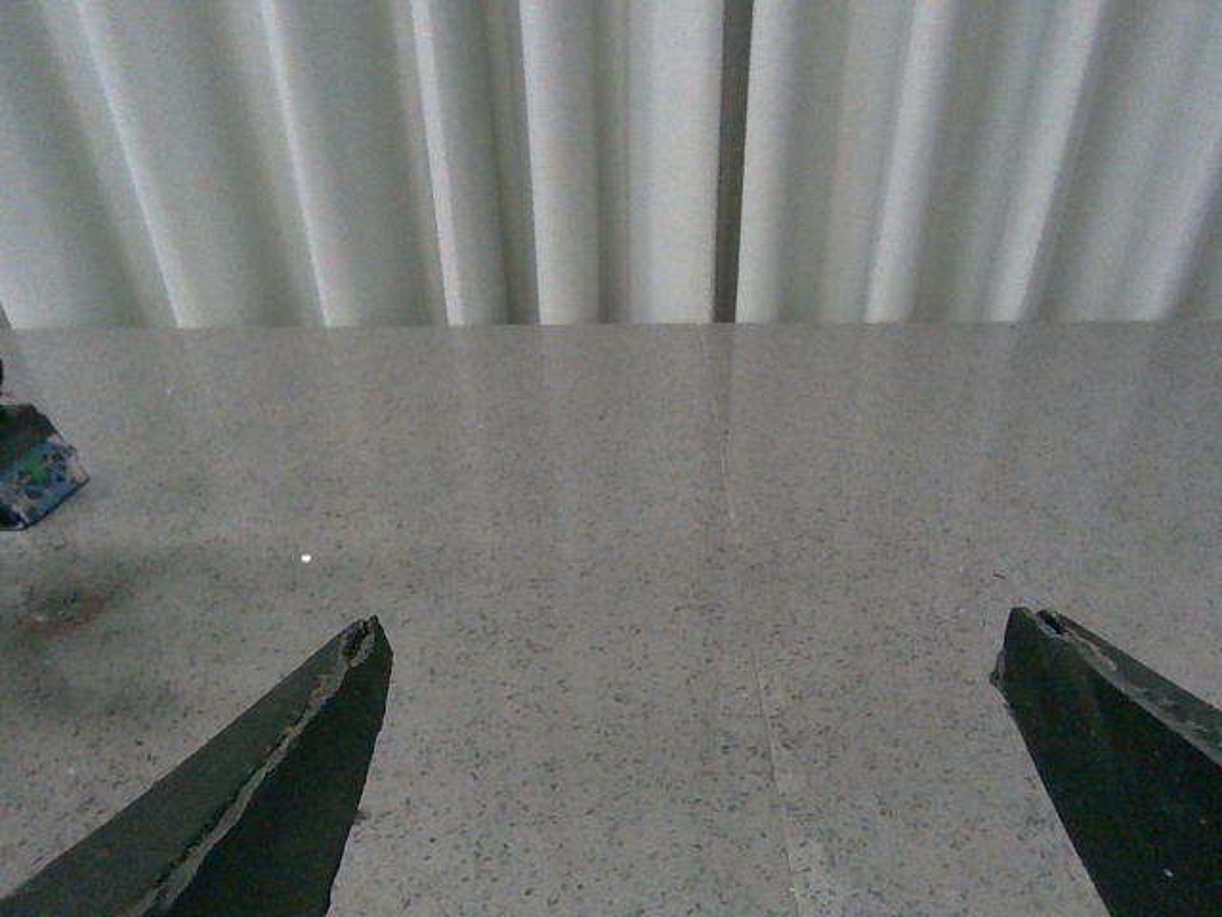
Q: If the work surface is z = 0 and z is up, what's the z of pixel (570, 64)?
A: 8.1 inches
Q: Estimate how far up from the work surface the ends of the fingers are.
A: 6.3 inches
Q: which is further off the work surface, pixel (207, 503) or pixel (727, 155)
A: pixel (727, 155)
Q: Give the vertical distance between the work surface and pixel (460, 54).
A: 8.4 inches
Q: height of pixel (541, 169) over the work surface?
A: 5.0 inches
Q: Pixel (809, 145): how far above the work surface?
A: 5.6 inches
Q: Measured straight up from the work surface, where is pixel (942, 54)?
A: 8.2 inches
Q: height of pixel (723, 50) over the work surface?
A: 8.4 inches
